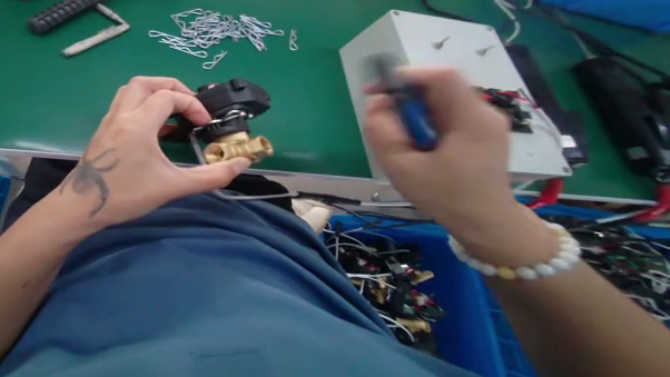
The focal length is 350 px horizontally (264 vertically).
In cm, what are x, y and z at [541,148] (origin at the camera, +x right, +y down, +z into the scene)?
(14.9, -4.9, 37.7)

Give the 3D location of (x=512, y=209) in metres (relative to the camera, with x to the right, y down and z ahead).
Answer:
(0.083, 0.010, 0.251)

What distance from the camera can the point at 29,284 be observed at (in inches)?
6.58

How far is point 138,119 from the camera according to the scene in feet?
0.57

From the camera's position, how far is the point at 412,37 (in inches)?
13.67

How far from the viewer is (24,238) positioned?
155mm

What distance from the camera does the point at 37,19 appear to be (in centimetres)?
19.5

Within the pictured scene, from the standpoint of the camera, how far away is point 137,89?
0.18 m

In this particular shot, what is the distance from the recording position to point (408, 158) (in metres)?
0.22

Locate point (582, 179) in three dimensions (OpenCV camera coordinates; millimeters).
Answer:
(280, -28, 629)

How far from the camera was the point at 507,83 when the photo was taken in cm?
38.9

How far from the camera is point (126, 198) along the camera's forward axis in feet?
0.57
